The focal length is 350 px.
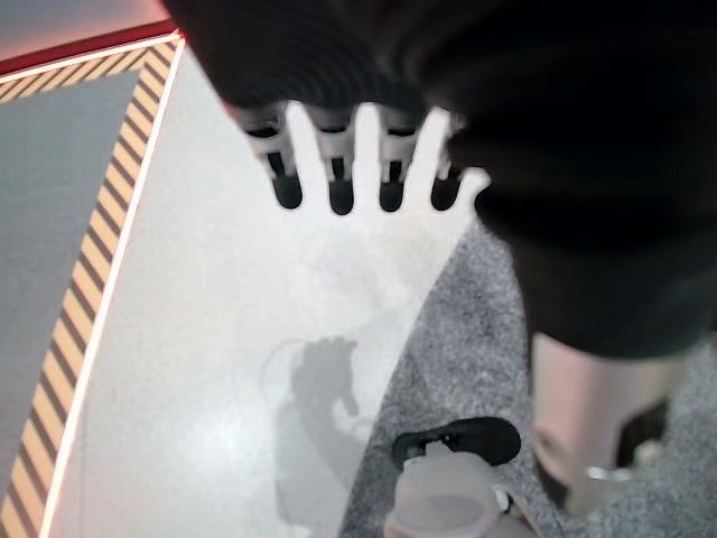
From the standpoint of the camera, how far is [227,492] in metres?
0.585

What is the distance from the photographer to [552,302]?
2.57 inches

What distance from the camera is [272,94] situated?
0.084 m

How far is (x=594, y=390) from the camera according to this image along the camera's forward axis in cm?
7.0

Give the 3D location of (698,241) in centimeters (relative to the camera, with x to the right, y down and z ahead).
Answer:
(5.0, -0.8, 5.3)

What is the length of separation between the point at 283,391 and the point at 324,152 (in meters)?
0.559

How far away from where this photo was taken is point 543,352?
2.90 inches

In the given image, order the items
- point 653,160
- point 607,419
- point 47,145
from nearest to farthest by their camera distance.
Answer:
point 653,160
point 607,419
point 47,145

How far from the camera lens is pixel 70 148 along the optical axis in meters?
0.851

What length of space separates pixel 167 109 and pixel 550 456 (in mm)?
1083

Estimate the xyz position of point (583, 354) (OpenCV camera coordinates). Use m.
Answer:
(0.042, 0.012, 0.068)

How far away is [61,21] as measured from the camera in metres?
0.896

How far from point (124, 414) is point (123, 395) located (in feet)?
0.113

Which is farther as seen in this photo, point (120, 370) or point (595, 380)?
point (120, 370)

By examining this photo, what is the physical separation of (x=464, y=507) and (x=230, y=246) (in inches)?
25.06

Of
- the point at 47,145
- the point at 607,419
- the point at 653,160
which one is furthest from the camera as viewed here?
the point at 47,145

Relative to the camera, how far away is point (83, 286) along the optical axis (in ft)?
2.396

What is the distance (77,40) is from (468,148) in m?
1.353

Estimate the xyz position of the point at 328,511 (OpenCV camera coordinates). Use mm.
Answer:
(-57, 348, 559)

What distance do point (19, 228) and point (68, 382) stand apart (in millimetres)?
399

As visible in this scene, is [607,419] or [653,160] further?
[607,419]

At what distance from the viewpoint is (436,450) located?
1.653 feet

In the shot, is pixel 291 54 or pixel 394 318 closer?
pixel 291 54
